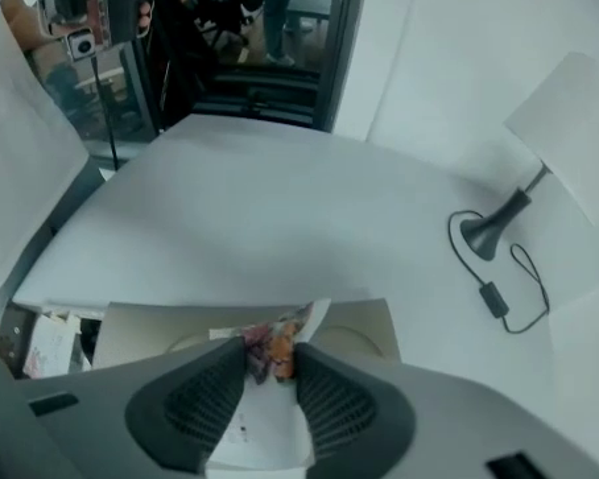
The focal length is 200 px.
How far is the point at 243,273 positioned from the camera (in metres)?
0.232

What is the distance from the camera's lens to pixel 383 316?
16.0 centimetres

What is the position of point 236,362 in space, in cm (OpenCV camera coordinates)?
(-3.2, 6.7, 9.3)

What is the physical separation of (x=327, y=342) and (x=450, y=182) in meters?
0.547

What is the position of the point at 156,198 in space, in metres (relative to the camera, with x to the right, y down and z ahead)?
(-0.237, -0.071, 0.277)

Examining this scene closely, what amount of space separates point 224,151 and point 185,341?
0.379 meters

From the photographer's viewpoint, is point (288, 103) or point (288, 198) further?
point (288, 103)

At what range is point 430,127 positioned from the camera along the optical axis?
0.439 metres

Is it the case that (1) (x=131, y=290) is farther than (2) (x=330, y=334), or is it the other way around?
(1) (x=131, y=290)

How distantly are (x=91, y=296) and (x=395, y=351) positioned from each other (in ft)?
1.126

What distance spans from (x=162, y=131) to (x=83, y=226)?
973 millimetres

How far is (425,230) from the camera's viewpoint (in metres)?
0.334

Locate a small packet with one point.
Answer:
(257, 466)

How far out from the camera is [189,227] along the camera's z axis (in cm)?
25.6

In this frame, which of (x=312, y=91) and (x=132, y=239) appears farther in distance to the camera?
(x=312, y=91)

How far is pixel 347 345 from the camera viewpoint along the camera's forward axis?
14.2 centimetres

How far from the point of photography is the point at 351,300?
237 mm

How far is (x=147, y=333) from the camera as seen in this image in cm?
11.6
